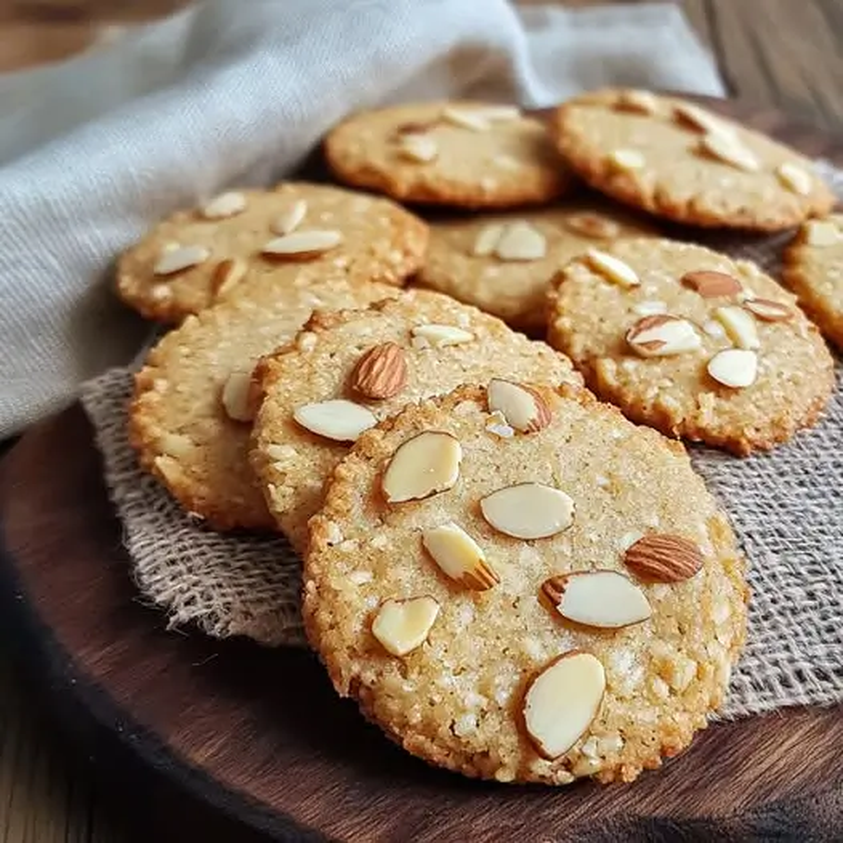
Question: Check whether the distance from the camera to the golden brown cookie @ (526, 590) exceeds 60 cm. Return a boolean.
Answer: False

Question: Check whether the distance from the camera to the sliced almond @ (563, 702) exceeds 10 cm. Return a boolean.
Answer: True

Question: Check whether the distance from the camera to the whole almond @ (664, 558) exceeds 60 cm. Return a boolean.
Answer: False

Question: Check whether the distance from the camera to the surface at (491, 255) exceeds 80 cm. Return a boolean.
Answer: False

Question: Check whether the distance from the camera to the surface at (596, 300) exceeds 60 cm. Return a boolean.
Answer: False

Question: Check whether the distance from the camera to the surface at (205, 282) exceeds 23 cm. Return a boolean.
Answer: True

